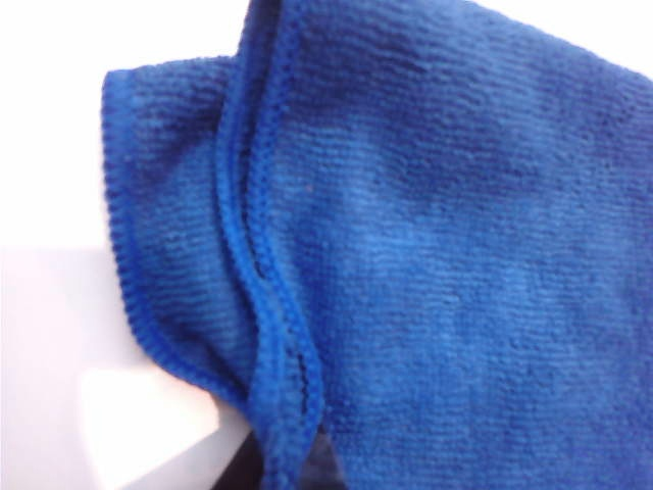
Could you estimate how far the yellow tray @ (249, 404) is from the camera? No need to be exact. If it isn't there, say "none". none
Locate the rag with one point. If it isn't there, say "none". (429, 255)
